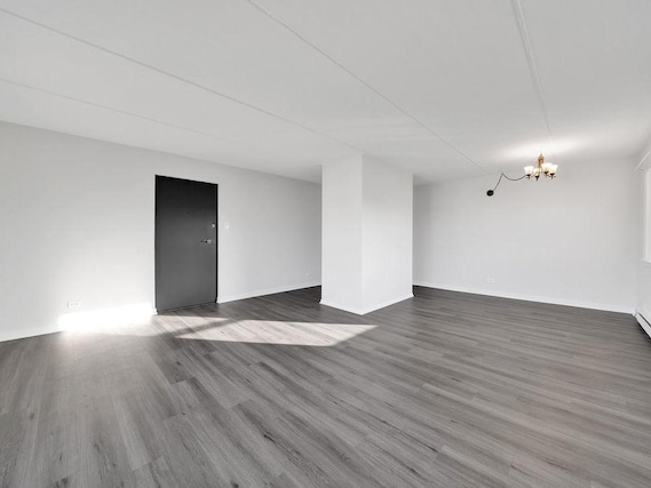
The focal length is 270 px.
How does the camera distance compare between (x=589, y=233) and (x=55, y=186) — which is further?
(x=589, y=233)

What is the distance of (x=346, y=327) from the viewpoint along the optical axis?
366cm

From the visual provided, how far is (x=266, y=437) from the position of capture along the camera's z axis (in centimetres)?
166

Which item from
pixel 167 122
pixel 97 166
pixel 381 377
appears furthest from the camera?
pixel 97 166

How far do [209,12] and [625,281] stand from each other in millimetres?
6459

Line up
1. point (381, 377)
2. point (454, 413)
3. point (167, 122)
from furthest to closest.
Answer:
point (167, 122) > point (381, 377) > point (454, 413)

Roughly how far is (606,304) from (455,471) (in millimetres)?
5061

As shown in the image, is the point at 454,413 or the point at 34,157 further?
the point at 34,157

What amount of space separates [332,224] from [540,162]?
312cm

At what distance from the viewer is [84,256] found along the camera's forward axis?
12.0 feet

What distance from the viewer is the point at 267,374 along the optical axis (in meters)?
2.41

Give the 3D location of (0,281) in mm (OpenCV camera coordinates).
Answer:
(-3683, 427, 3120)

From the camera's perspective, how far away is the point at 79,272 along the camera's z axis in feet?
11.8

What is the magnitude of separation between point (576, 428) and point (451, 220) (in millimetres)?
5020

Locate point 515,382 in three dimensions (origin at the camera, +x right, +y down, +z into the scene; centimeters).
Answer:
(160, 116, 226)

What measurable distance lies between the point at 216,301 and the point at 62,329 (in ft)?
6.63

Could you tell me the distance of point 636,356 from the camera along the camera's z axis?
2.75 metres

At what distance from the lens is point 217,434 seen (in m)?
1.68

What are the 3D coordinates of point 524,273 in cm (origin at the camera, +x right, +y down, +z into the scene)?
(390, 58, 526)

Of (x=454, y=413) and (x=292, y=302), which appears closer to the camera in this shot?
(x=454, y=413)

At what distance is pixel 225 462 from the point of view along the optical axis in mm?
1473

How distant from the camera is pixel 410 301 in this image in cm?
513

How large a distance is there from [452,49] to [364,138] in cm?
175
